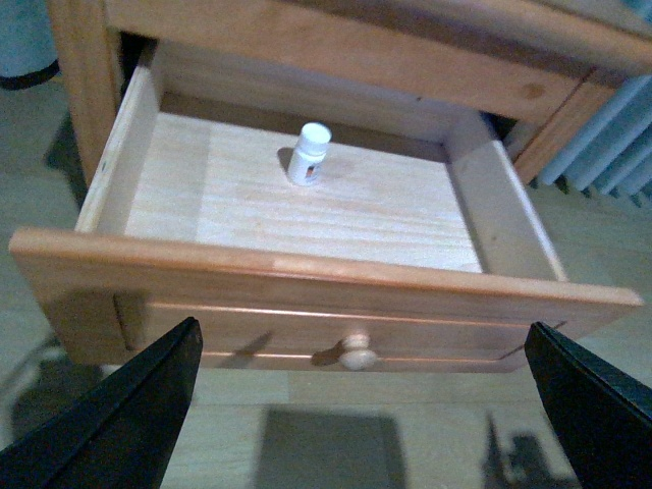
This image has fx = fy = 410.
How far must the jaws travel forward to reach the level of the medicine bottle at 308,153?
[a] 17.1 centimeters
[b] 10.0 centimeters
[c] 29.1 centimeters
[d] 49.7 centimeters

[c] 29.1 centimeters

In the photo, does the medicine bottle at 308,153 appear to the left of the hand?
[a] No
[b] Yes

[b] Yes

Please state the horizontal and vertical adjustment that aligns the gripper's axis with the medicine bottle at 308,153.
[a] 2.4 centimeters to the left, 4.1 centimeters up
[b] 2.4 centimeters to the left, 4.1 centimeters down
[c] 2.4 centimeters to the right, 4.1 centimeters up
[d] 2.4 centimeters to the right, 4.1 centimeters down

[b] 2.4 centimeters to the left, 4.1 centimeters down

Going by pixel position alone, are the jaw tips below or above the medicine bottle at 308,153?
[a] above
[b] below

[b] below

